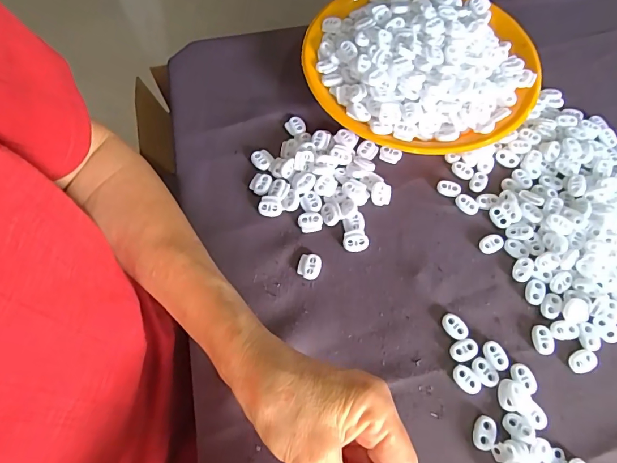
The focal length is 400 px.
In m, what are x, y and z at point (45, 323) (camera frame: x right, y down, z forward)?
(-0.134, 0.046, 0.219)

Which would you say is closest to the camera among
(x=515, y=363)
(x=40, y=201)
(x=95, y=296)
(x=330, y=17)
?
(x=40, y=201)

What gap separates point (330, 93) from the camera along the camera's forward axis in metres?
0.401

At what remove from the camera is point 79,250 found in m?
0.245

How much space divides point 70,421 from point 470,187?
35.7cm

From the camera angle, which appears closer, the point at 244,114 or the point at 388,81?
the point at 388,81

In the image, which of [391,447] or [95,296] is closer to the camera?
[391,447]

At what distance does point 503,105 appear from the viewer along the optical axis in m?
0.386

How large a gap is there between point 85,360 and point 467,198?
1.071 feet

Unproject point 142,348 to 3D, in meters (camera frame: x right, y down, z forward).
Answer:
(-0.117, 0.082, 0.299)

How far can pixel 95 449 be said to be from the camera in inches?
10.65

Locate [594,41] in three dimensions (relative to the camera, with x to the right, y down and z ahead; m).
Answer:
(0.352, -0.233, 0.461)

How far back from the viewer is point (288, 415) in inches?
8.43

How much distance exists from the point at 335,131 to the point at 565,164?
0.753ft

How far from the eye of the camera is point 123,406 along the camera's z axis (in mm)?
290

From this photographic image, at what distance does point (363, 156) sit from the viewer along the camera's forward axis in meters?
0.398

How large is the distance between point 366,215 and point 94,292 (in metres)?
0.225

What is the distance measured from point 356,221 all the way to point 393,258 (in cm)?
4.7

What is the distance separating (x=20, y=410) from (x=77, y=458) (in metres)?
0.059

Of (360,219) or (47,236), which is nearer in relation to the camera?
(47,236)

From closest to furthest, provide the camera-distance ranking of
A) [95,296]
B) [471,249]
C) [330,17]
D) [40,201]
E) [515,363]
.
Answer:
[40,201], [95,296], [515,363], [471,249], [330,17]

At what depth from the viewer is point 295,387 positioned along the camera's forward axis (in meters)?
0.220

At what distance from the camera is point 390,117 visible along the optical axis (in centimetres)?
36.8
